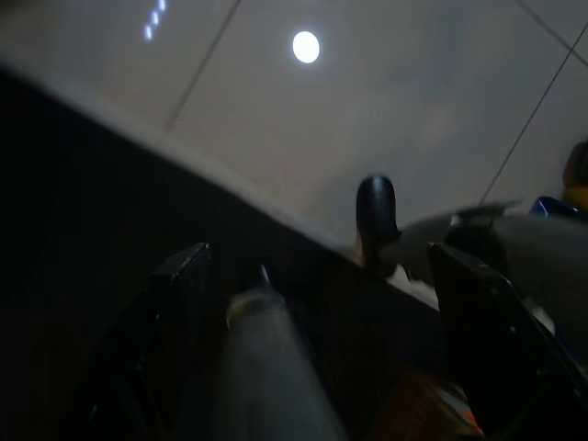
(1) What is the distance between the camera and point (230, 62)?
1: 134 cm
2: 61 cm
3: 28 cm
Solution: 2: 61 cm
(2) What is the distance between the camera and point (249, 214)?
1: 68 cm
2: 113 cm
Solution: 1: 68 cm
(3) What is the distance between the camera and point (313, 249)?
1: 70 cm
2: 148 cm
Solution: 1: 70 cm
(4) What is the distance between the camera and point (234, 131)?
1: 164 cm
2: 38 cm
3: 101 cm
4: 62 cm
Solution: 4: 62 cm
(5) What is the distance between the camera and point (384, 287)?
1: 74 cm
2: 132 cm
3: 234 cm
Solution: 1: 74 cm
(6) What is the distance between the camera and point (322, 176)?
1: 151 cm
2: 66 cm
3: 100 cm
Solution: 2: 66 cm
